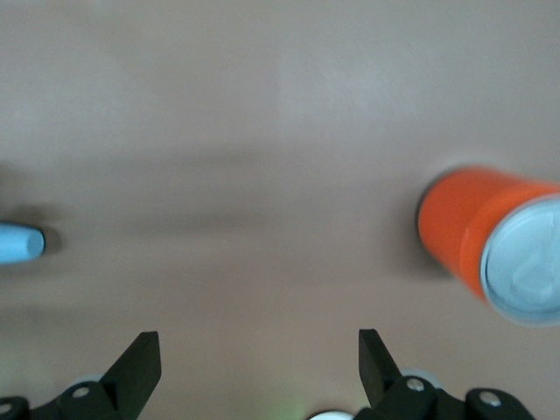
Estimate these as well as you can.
1. What's the depth to the spot at (227,387)? In cm, please.
73cm
2. The spot at (266,25) — depth? In cm, please.
53cm
3. Can you tell me which is farther away, the spot at (95,122) or the spot at (263,313)?
the spot at (263,313)
4. Between the spot at (250,70) and the spot at (308,195), how far is it? In cm, please.
23cm
